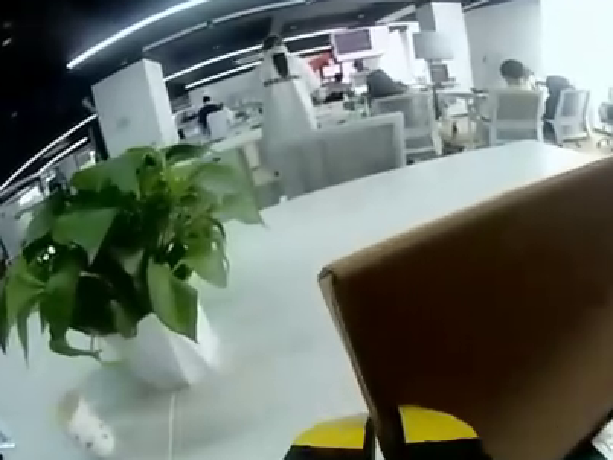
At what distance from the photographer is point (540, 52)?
12.111 ft

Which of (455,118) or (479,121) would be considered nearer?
(479,121)

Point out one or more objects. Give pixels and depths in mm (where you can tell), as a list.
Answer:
- shoe box [531,320]
- white table [256,373]: 372 mm

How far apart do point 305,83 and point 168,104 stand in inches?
147.42

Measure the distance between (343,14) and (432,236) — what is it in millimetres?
6966

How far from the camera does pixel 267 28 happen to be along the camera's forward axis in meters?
5.22

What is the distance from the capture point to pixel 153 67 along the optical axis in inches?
179.11

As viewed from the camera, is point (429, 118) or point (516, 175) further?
point (429, 118)

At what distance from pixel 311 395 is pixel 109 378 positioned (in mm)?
381

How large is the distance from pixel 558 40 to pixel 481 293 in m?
5.81

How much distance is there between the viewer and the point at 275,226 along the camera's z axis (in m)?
0.79

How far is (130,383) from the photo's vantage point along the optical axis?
417 millimetres

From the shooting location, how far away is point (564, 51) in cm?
324.5

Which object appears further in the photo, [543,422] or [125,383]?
[125,383]

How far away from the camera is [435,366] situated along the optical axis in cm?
9.4

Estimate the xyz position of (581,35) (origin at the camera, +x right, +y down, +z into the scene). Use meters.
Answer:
(3.784, -3.200, 2.850)

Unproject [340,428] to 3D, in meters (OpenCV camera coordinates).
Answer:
(0.008, 0.062, 0.087)

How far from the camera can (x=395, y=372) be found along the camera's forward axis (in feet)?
0.30
